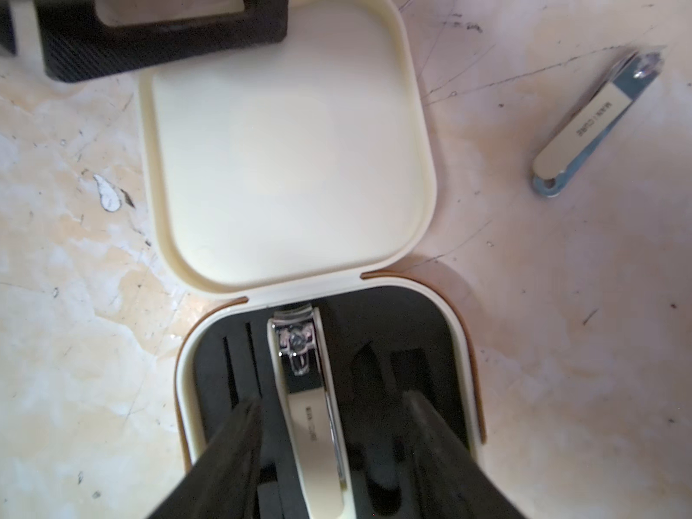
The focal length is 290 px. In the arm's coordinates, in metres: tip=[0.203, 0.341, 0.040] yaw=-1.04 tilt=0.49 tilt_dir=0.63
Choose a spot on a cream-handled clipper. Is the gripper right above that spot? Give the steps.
Cream-handled clipper: pixel (305, 368)
Going straight down, the gripper lands at: (329, 398)
Gap right in the picture ≈ -0.010 m
Gap up in the picture ≈ 0.011 m
Picture right, in the arm's axes = (cos(yaw), sin(yaw)) = (cos(-1.04), sin(-1.04)) = (0.506, -0.862)
Picture up, in the arm's axes = (-sin(yaw), cos(yaw)) = (0.862, 0.506)
Move = gap right * picture right + gap up * picture up = -0.010 * (0.506, -0.862) + 0.011 * (0.862, 0.506) = (0.004, 0.014) m
Target = tip + move = (0.203, 0.341) + (0.004, 0.014) = (0.207, 0.355) m
Distance to move = sqrt(0.004^2 + 0.014^2) = 0.015 m
Lined up (within 0.02 m)? 0.015 < 0.02, so yes
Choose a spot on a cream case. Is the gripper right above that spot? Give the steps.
Cream case: pixel (293, 157)
Going straight down, the gripper lands at: (329, 398)
Gap right in the picture ≈ -0.016 m
Gap up in the picture ≈ 0.089 m
Picture right, in the arm's axes = (cos(yaw), sin(yaw)) = (cos(-1.04), sin(-1.04)) = (0.506, -0.862)
Picture up, in the arm's axes = (-sin(yaw), cos(yaw)) = (0.862, 0.506)
Move = gap right * picture right + gap up * picture up = -0.016 * (0.506, -0.862) + 0.089 * (0.862, 0.506) = (0.069, 0.059) m
Target = tip + move = (0.203, 0.341) + (0.069, 0.059) = (0.272, 0.400) m
Distance to move = sqrt(0.069^2 + 0.059^2) = 0.091 m
Lined up (within 0.02 m)? 0.091 >= 0.02, so no
